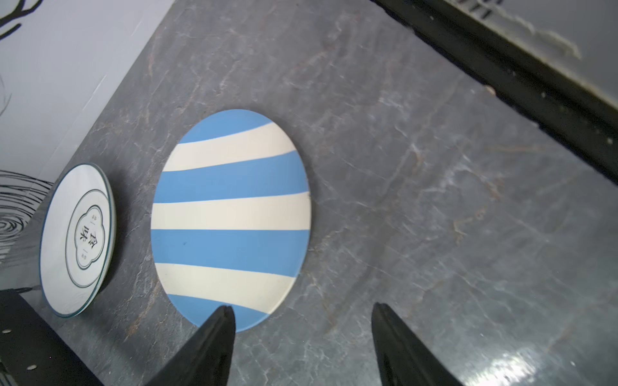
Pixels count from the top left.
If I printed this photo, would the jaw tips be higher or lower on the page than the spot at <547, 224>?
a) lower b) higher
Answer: a)
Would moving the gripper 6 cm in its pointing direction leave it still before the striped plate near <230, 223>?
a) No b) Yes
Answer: b)
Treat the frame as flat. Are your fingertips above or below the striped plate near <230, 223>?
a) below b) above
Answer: a)
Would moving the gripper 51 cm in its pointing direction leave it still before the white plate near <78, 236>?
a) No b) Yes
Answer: a)
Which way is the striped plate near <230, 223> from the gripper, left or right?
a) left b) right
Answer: a)
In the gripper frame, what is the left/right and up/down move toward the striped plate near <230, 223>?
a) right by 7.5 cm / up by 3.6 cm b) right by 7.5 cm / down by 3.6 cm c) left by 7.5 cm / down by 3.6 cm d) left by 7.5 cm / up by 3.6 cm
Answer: c)
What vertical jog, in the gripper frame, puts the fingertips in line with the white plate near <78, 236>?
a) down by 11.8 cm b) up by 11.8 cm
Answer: a)
